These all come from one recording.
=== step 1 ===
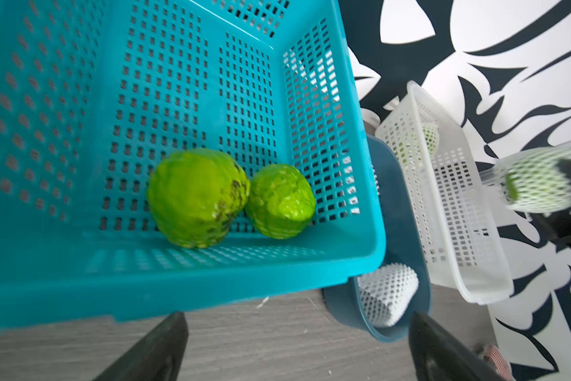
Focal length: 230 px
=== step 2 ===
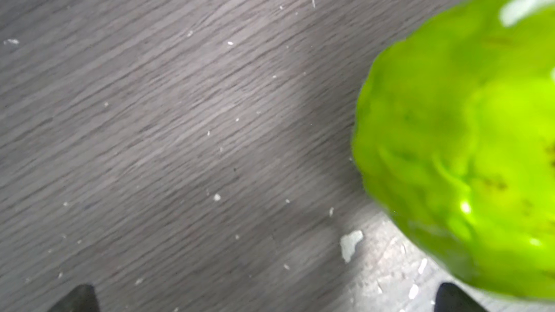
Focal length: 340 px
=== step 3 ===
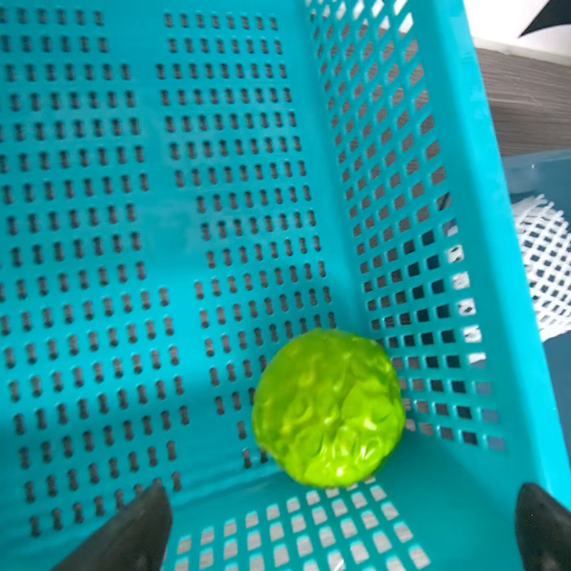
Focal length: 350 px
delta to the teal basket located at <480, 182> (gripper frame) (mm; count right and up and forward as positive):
(+53, +67, +72)
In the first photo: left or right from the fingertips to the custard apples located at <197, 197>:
left
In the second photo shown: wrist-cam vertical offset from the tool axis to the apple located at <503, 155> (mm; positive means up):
+55
